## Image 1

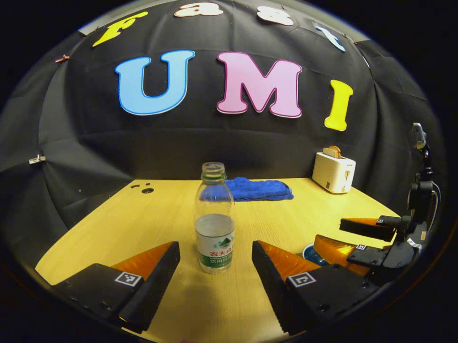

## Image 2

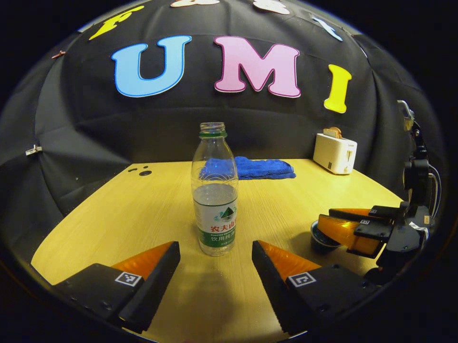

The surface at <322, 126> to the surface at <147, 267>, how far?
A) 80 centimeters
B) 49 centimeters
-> A)
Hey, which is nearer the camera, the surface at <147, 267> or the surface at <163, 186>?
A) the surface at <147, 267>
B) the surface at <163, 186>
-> A)
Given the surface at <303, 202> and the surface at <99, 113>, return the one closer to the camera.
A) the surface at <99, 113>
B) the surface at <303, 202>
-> B)
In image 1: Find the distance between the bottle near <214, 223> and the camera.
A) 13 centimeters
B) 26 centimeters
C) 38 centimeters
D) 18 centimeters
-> D)
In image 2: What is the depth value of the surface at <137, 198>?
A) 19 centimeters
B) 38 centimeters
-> B)
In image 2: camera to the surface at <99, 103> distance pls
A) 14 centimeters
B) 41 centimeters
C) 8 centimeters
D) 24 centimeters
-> B)
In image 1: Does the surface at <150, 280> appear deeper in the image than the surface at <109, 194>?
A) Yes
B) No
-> B)
